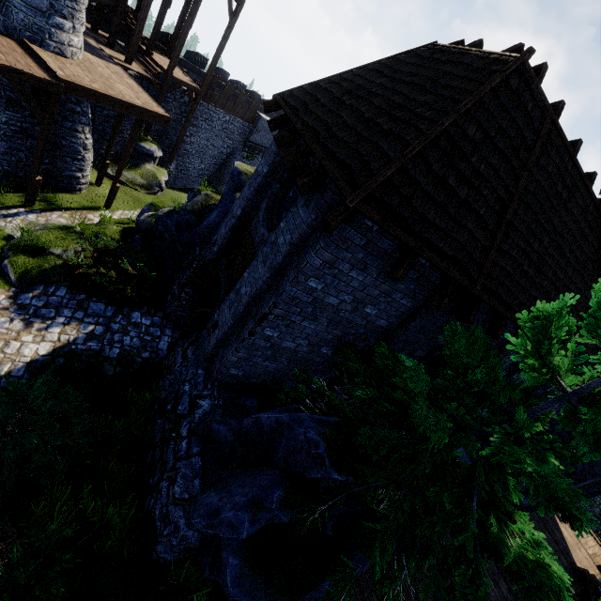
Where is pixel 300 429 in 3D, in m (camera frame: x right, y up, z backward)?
(-0.01, -2.04, -4.75)

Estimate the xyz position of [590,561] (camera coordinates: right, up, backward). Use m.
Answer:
(13.38, -12.04, -13.88)

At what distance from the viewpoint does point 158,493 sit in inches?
231

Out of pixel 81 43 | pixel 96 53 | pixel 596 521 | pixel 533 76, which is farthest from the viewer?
pixel 596 521

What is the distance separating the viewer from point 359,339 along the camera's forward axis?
7113 mm

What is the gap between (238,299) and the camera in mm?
6801

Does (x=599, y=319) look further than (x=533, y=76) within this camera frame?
No

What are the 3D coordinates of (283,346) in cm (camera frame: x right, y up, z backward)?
(-39, -104, -672)

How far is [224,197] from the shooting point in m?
11.4

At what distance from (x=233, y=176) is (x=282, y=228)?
6.65m

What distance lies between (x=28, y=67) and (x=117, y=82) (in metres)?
4.54

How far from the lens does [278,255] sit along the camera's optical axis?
589 centimetres

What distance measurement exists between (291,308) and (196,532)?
14.0 feet

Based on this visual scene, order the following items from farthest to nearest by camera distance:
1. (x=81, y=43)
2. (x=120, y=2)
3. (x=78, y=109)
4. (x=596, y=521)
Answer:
(x=596, y=521) → (x=120, y=2) → (x=78, y=109) → (x=81, y=43)

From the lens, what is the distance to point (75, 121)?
14.0 m

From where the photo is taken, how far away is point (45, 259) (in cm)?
930

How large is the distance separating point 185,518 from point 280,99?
1009cm

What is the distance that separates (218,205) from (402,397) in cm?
969

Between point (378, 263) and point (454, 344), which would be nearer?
point (454, 344)

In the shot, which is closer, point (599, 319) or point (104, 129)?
point (599, 319)

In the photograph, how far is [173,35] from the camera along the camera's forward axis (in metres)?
21.4

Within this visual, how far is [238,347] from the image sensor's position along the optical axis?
6.46 metres

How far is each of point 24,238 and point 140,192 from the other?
13338mm
